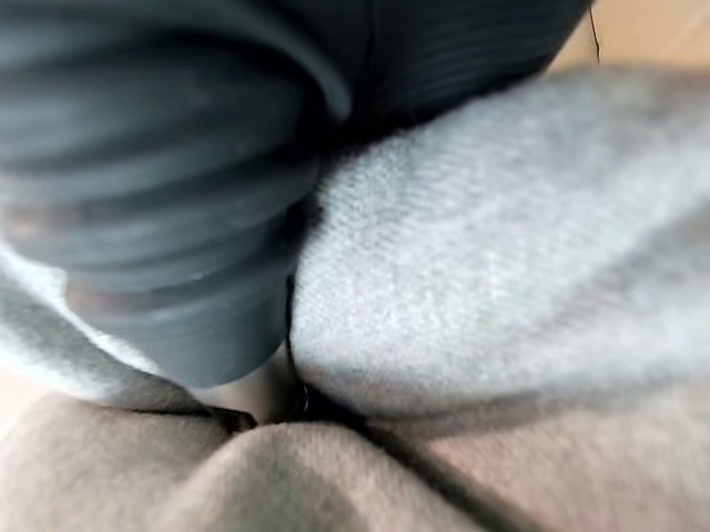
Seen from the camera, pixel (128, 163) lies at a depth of 3.3 cm.
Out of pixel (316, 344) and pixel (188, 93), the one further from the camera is pixel (316, 344).
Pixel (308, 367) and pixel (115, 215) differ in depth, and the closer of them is pixel (115, 215).
